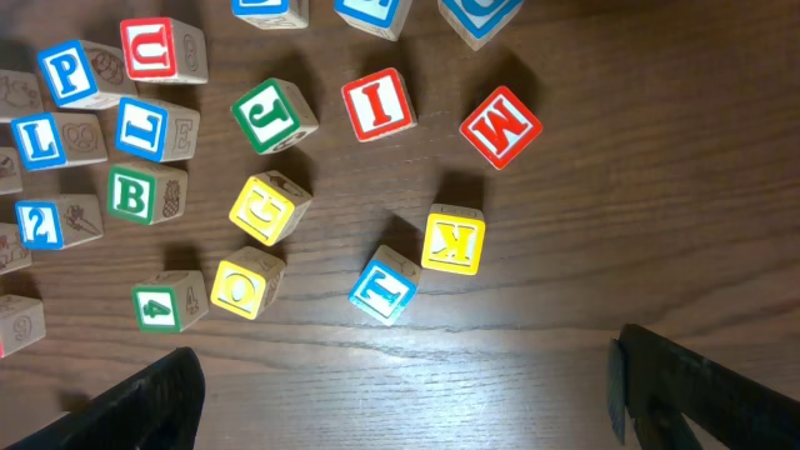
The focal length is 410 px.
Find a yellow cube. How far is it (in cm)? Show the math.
Location: (273, 201)
Endpoints: (250, 234), (288, 180)
Size in the image = sqrt((288 - 250)^2 + (234 - 180)^2) = 66 px
True size: about 3.8 cm
Distance = focal length * true size / size in the image = 410 * 3.8 / 66 = 23.6 cm
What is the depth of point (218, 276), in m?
0.24
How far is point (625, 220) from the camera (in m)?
0.23
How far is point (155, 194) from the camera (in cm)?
23.5
